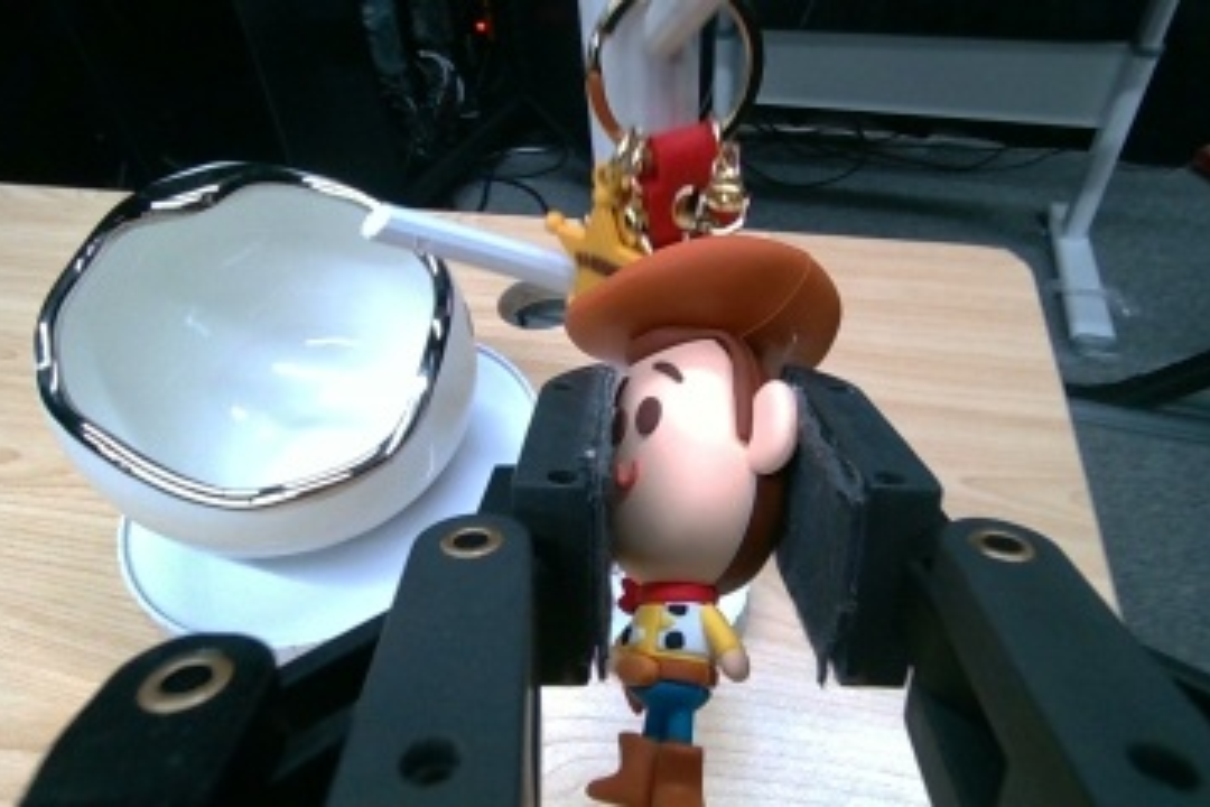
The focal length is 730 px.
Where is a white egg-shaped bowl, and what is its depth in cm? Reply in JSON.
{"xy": [257, 351], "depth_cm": 28.9}
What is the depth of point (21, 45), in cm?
116.8
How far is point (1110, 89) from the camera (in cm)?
132.7
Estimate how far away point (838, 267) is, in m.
0.393
